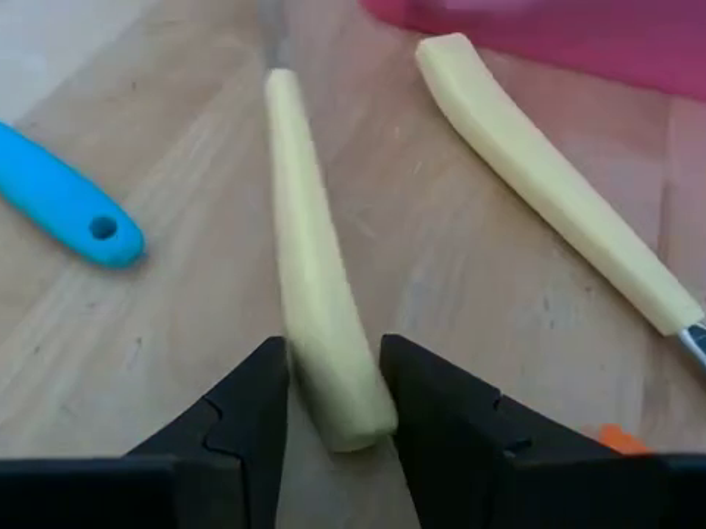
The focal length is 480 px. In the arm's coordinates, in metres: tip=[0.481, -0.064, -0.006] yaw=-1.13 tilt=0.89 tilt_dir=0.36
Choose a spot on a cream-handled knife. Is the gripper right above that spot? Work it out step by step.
Cream-handled knife: pixel (311, 252)
Where the gripper would land: (328, 352)
Offset right in the image ≈ -0.005 m
Offset up in the image ≈ 0.020 m
Image right, in the arm's axes = (cos(yaw), sin(yaw)) = (cos(-1.13), sin(-1.13)) = (0.427, -0.904)
Image up, in the arm's axes = (-sin(yaw), cos(yaw)) = (0.904, 0.427)
Move = offset right × image right + offset up × image up = -0.005 × (0.427, -0.904) + 0.020 × (0.904, 0.427) = (0.016, 0.013) m
Target = tip + move = (0.481, -0.064) + (0.016, 0.013) = (0.497, -0.051) m
Distance to move = √(0.016² + 0.013²) = 0.021 m
Lined up (within 0.02 m)? 0.021 ≥ 0.02, so no
